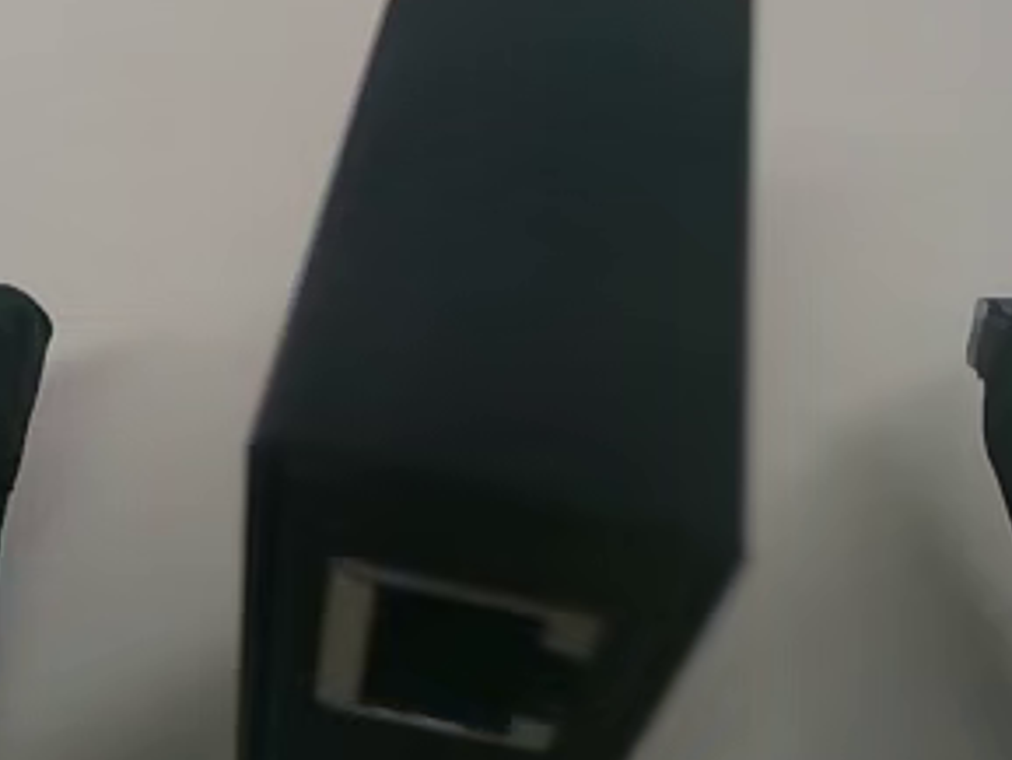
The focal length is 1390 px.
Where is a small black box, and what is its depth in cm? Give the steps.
Location: (516, 401)
Edge pixels: (281, 347), (743, 449)
Apparent size = sqrt((743 - 281)^2 + (449 - 347)^2) = 473 px
Physical size ≈ 2.1 cm
Distance from the camera = focal length * physical size / apparent size = 1390 * 2.1 / 473 = 6.2 cm
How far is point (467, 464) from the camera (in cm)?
5.9
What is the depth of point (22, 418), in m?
0.093
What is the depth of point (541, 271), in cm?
6.6
